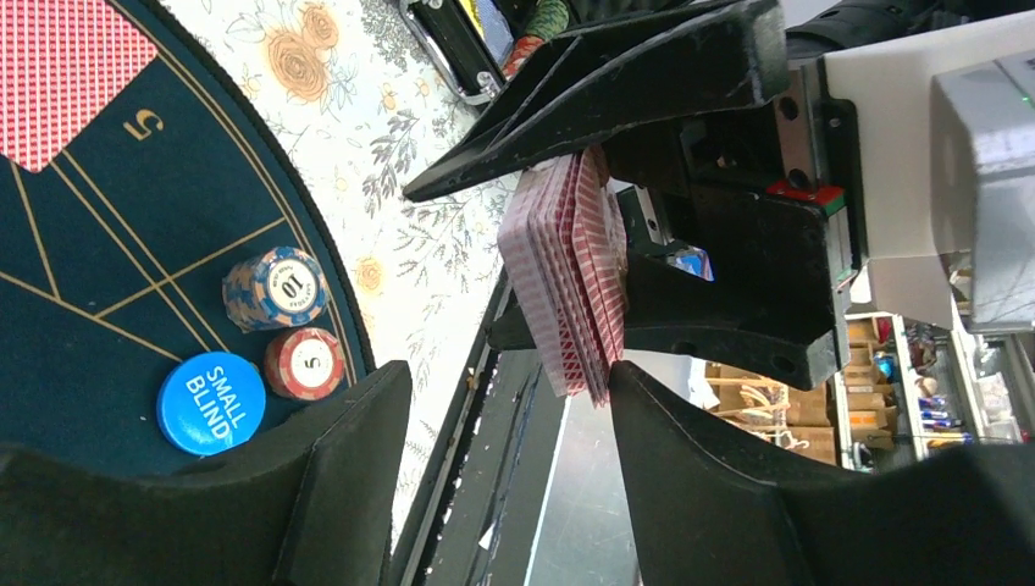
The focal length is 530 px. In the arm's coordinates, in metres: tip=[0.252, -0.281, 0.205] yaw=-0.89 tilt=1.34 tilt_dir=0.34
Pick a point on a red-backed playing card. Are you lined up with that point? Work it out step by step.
Red-backed playing card: pixel (77, 51)
Spot straight below the gripper: (512, 364)
Offset right in the image ≈ -0.077 m
Offset up in the image ≈ 0.146 m
Image right, in the arm's axes = (cos(yaw), sin(yaw)) = (cos(-0.89), sin(-0.89)) = (0.629, -0.777)
Image up, in the arm's axes = (-sin(yaw), cos(yaw)) = (0.777, 0.629)
Move = offset right * image right + offset up * image up = -0.077 * (0.629, -0.777) + 0.146 * (0.777, 0.629) = (0.065, 0.152) m
New position = tip + move = (0.252, -0.281) + (0.065, 0.152) = (0.317, -0.129) m
Distance to move = sqrt(0.065^2 + 0.152^2) = 0.165 m
Lined up (within 0.02 m)? 0.165 >= 0.02, so no
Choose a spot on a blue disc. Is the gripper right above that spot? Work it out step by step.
Blue disc: pixel (214, 390)
Spot straight below the gripper: (512, 364)
Offset right in the image ≈ 0.006 m (measured parallel to the ground, though from here the point appears left of the landing spot)
Offset up in the image ≈ 0.006 m (measured parallel to the ground, though from here the point appears below the landing spot)
Image right, in the arm's axes = (cos(yaw), sin(yaw)) = (cos(-0.89), sin(-0.89)) = (0.629, -0.777)
Image up, in the arm's axes = (-sin(yaw), cos(yaw)) = (0.777, 0.629)
Move = offset right * image right + offset up * image up = 0.006 * (0.629, -0.777) + 0.006 * (0.777, 0.629) = (0.008, -0.001) m
New position = tip + move = (0.252, -0.281) + (0.008, -0.001) = (0.260, -0.282) m
Distance to move = sqrt(0.008^2 + (-0.001)^2) = 0.008 m
Lined up (within 0.02 m)? 0.008 < 0.02, so yes
